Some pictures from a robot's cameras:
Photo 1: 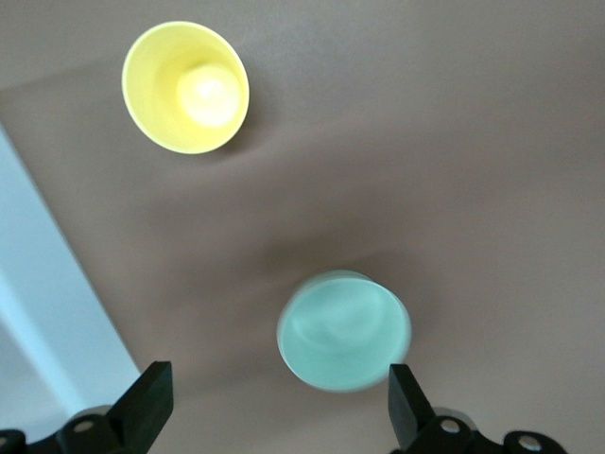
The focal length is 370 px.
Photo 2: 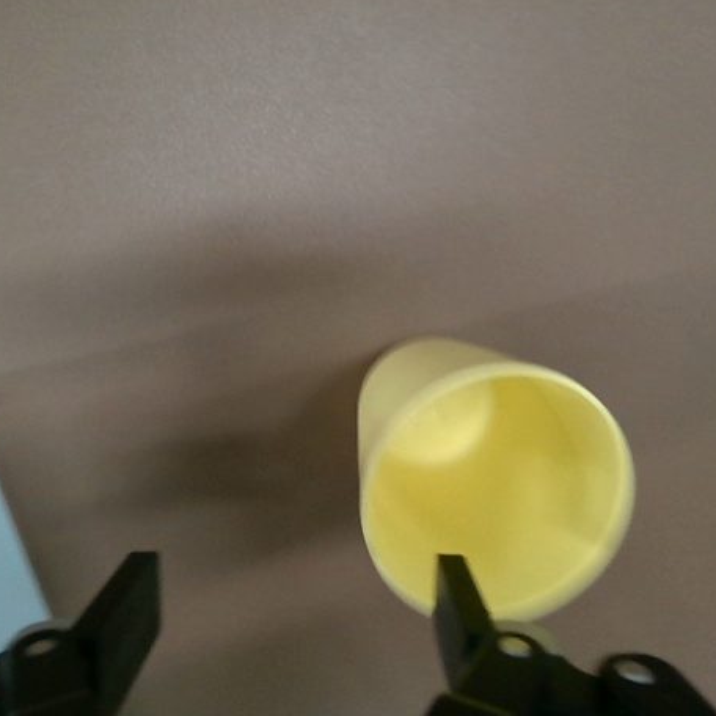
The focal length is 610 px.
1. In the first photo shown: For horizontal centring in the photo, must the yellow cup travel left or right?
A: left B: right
B
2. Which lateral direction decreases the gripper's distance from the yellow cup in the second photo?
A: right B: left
A
